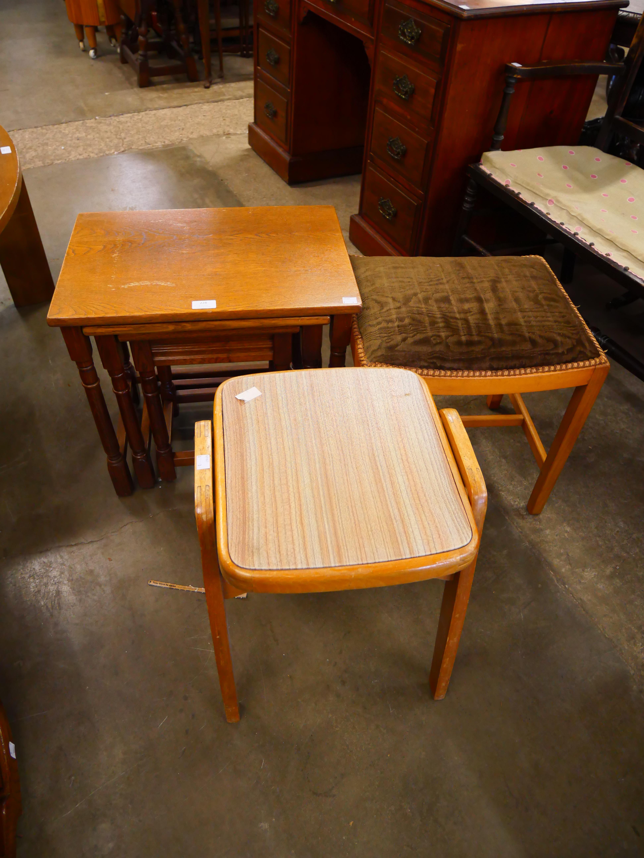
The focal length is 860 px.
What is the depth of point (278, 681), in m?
1.666
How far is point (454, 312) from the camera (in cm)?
168.3
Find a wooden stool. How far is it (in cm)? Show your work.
Location: (336, 495)
Endpoints: (195, 482), (483, 511)
Size in pixels = sqrt((483 - 195)^2 + (511 - 482)^2) = 289 px
Real size ≈ 44.8 cm
Distance = focal length * real size / size in pixels = 860 * 44.8 / 289 = 133.3 cm
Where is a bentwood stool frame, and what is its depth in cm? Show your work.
Location: (336, 576)
Endpoints: (203, 555), (478, 547)
Size in pixels = sqrt((478 - 203)^2 + (555 - 547)^2) = 275 px
Real size ≈ 42.2 cm
Distance = focal length * real size / size in pixels = 860 * 42.2 / 275 = 132.0 cm
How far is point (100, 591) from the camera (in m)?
1.811
